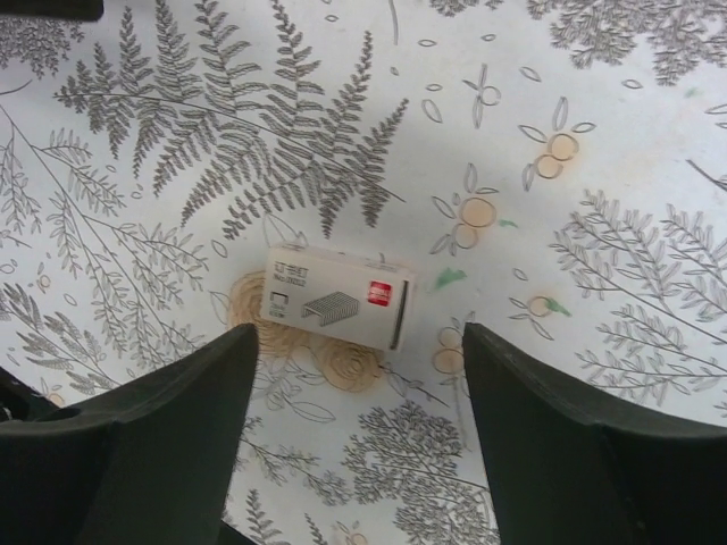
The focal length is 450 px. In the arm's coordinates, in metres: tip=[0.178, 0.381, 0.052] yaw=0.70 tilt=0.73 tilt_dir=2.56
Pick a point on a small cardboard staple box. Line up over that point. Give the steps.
Small cardboard staple box: pixel (322, 292)
Going straight down, the gripper lands at: (373, 318)
Offset right in the image ≈ -0.021 m
Offset up in the image ≈ 0.010 m
Image right, in the arm's axes = (cos(yaw), sin(yaw)) = (cos(0.70), sin(0.70)) = (0.765, 0.644)
Image up, in the arm's axes = (-sin(yaw), cos(yaw)) = (-0.644, 0.765)
Move = offset right · image right + offset up · image up = -0.021 · (0.765, 0.644) + 0.010 · (-0.644, 0.765) = (-0.023, -0.006) m
New position = tip + move = (0.178, 0.381) + (-0.023, -0.006) = (0.155, 0.375) m
Distance to move = √((-0.023)² + (-0.006)²) = 0.024 m
Lined up before moving (within 0.02 m)? 0.024 ≥ 0.02, so no
